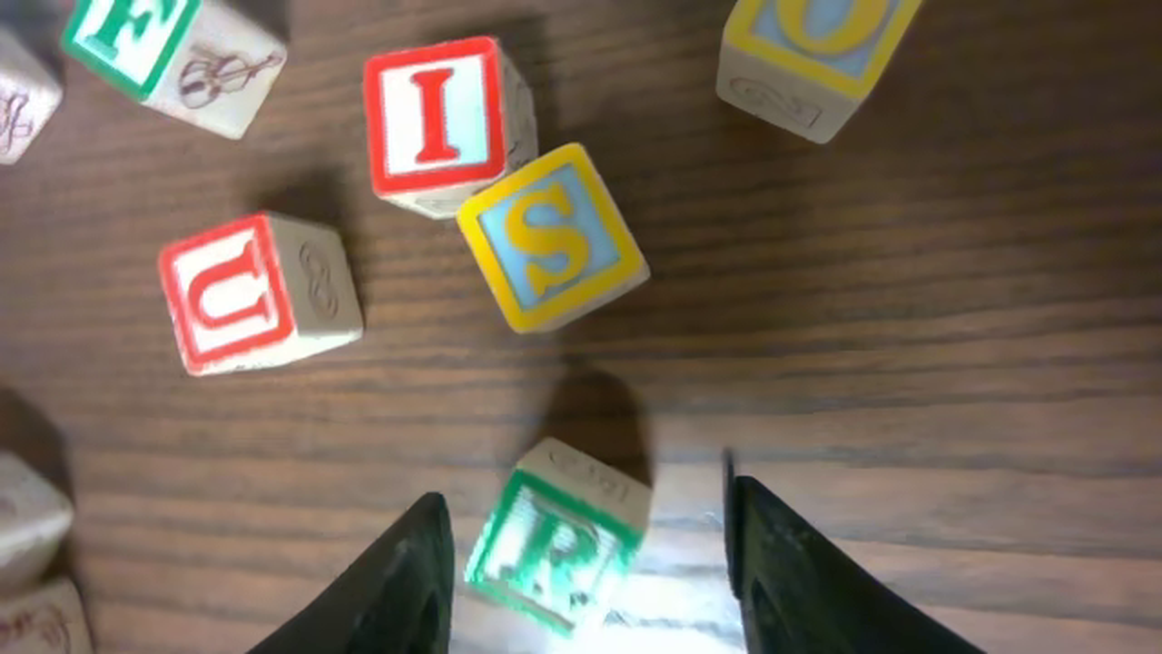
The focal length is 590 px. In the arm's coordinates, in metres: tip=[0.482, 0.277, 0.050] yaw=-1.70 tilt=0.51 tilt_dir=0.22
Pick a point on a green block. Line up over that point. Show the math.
Green block: pixel (558, 544)
Spot straight below the gripper: (599, 499)
Offset right in the image ≈ -0.008 m
Offset up in the image ≈ -0.008 m
Image right, in the arm's axes = (cos(yaw), sin(yaw)) = (cos(-1.70), sin(-1.70)) = (-0.129, -0.992)
Image up, in the arm's axes = (-sin(yaw), cos(yaw)) = (0.992, -0.129)
Move = offset right × image right + offset up × image up = -0.008 × (-0.129, -0.992) + (-0.008) × (0.992, -0.129) = (-0.007, 0.009) m
Goal = tip + move = (0.482, 0.277) + (-0.007, 0.009) = (0.475, 0.286) m
Distance to move = √((-0.007)² + 0.009²) = 0.011 m
Lined up before the move (within 0.02 m)? 0.011 < 0.02, so yes
